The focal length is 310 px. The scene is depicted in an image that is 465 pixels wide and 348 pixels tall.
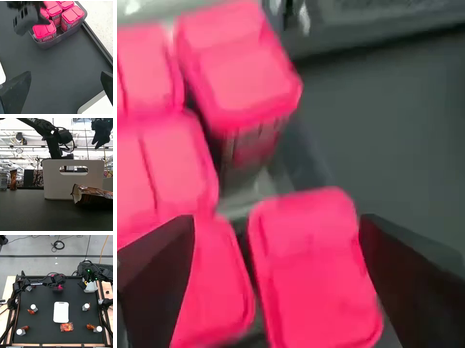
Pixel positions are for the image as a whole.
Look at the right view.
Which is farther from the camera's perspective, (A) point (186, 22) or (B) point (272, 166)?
(B) point (272, 166)

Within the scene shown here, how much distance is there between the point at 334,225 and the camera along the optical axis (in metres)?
0.14

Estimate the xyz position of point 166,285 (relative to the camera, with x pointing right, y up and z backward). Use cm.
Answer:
(-3.2, -2.9, -7.7)

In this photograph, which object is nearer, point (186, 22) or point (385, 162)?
point (186, 22)

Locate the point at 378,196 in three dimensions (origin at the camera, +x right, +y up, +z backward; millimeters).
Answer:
(65, -17, -247)

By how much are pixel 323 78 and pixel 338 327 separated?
0.654ft

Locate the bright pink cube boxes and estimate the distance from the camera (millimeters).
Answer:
(127, 184), 120 millimeters

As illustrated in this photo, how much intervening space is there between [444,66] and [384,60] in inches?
2.25

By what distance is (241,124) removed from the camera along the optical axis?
0.14m

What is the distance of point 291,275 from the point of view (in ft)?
0.42

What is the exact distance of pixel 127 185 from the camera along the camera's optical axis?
0.393 feet

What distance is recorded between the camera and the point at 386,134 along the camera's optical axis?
266 mm

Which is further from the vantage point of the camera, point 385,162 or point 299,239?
point 385,162

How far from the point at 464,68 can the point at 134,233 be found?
313 mm

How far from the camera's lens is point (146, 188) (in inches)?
4.77

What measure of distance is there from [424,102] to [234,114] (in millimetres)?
202

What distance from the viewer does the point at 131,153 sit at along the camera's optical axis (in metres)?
0.12

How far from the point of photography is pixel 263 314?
0.13 metres
